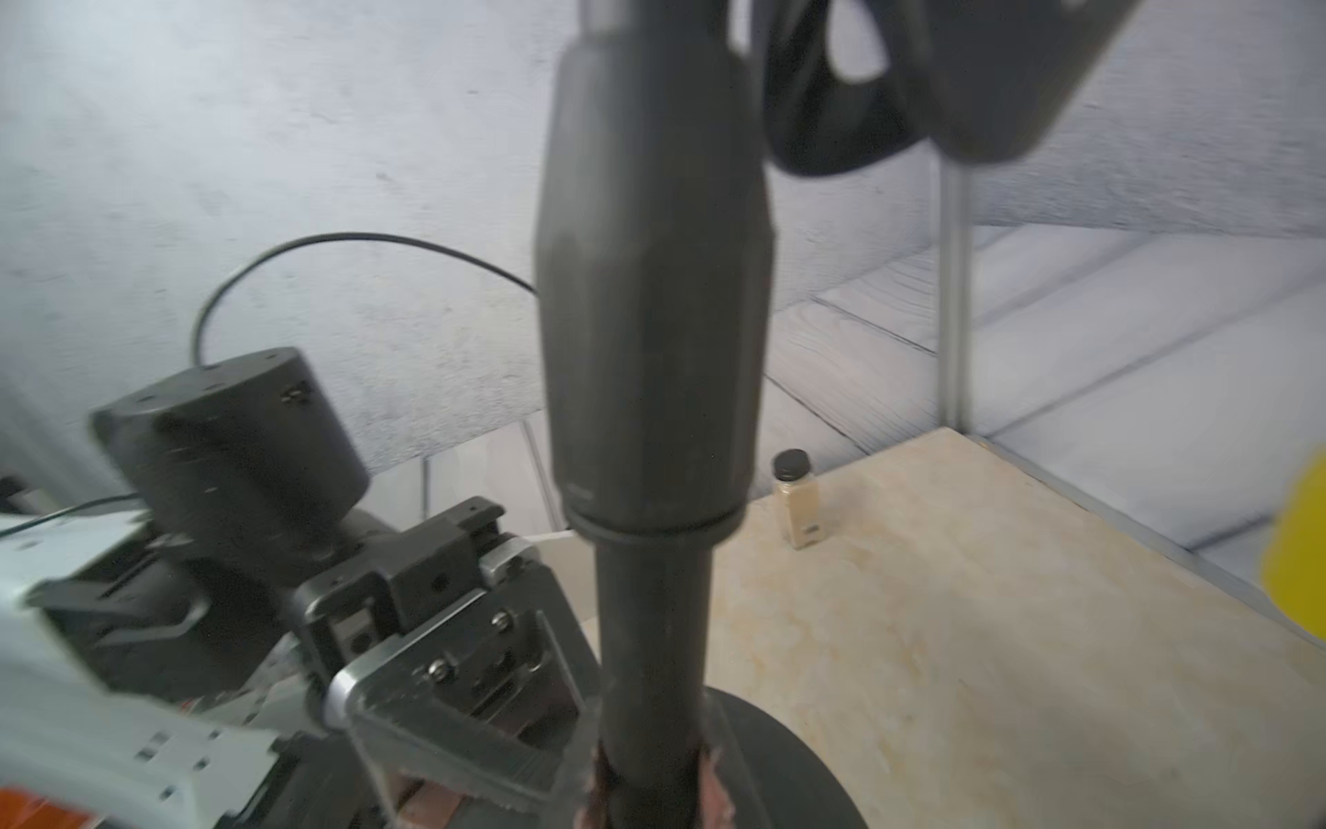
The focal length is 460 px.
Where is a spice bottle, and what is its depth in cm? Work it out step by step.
Pixel: (794, 479)
Edges: (791, 449), (803, 546)
Size in pixels = √((803 − 791)² + (546 − 449)²) = 98 px
True size ≈ 11.3 cm
Distance = focal length × true size ÷ size in pixels = 460 × 11.3 ÷ 98 = 53.0 cm
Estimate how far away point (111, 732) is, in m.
0.28
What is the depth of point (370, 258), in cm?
46.2
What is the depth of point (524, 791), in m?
0.11
